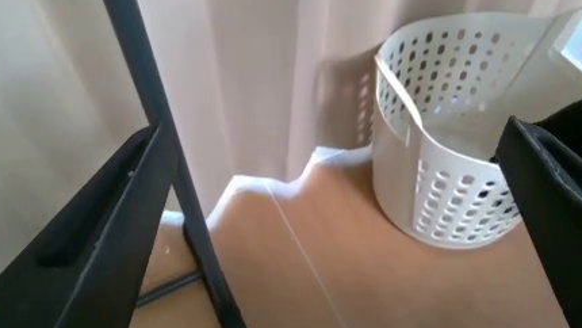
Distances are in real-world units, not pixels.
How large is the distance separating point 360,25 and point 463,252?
49.9 centimetres

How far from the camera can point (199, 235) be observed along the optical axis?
585 millimetres

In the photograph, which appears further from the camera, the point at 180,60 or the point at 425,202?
the point at 425,202

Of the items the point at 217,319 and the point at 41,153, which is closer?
the point at 41,153

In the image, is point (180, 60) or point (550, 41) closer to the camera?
point (180, 60)

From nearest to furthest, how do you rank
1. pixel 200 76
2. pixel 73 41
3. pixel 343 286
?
pixel 73 41, pixel 200 76, pixel 343 286

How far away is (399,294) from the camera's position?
2.758 ft

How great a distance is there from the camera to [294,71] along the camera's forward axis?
28.00 inches

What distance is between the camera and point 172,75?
0.634 metres

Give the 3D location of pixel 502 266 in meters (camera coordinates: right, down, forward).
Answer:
(0.423, 0.203, 0.870)

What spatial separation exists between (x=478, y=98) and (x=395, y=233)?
0.360 m

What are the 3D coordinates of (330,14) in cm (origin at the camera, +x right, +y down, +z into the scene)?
(6.6, -24.6, 71.8)

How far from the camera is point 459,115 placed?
1021 millimetres

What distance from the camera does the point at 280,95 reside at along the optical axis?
0.764m

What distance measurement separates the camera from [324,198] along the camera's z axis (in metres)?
0.978

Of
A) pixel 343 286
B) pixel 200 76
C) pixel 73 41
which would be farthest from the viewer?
pixel 343 286

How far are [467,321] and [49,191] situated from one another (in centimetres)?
73.9

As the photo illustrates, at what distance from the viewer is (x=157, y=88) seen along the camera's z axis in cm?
37.9

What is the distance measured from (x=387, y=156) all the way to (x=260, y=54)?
278 mm

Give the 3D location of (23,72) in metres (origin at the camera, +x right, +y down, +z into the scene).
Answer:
(-0.328, -0.113, 0.553)

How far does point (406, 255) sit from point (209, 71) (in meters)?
0.523

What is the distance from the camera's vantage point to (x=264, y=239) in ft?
3.023

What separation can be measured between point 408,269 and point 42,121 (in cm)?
67.9
